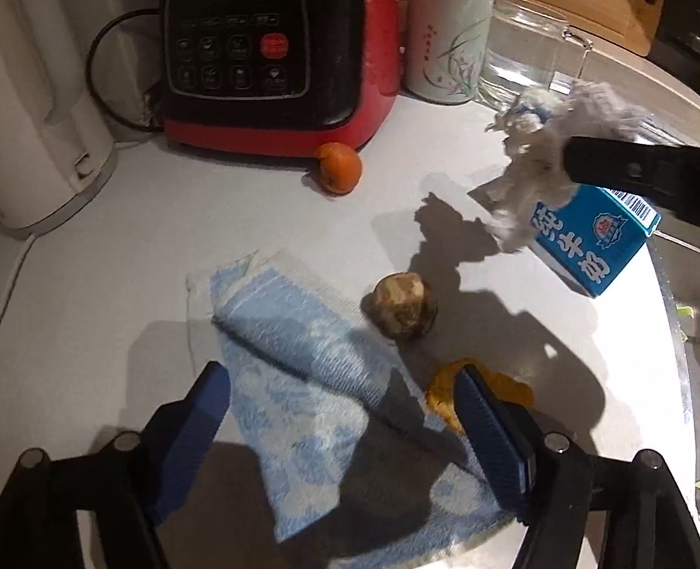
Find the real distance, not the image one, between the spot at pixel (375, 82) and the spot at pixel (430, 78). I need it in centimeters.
Close to 10.2 centimeters.
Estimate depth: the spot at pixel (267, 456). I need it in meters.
0.155 meters or so.
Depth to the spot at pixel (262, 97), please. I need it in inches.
It's roughly 8.9 inches from the lens.
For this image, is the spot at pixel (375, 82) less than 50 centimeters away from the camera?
yes
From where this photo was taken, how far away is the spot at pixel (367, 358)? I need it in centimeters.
That's 16.6 centimeters.
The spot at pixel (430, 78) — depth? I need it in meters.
About 0.314 meters.
